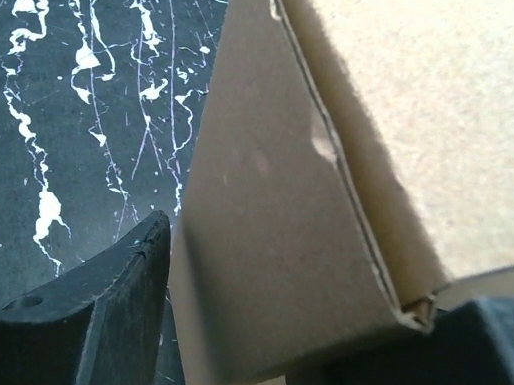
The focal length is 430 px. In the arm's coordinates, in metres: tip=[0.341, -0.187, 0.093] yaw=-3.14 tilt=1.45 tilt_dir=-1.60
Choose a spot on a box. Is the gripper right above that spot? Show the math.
Box: pixel (424, 161)
Where the gripper would land: (217, 225)
Error right in the picture ≈ 0.008 m
Error up in the picture ≈ -0.036 m, after correcting for the viewing angle (in raw pixels, the point is above the landing spot)
Picture right, in the arm's axes = (cos(yaw), sin(yaw)) = (cos(-3.14), sin(-3.14)) = (-1.000, -0.002)
Picture up, in the arm's axes = (-sin(yaw), cos(yaw)) = (0.002, -1.000)
Move = error right × picture right + error up × picture up = 0.008 × (-1.000, -0.002) + (-0.036) × (0.002, -1.000) = (-0.008, 0.036) m
Target = tip + move = (0.341, -0.187) + (-0.008, 0.036) = (0.333, -0.151) m
Distance to move = √((-0.008)² + 0.036²) = 0.037 m
Lined up (within 0.02 m)? 0.037 ≥ 0.02, so no
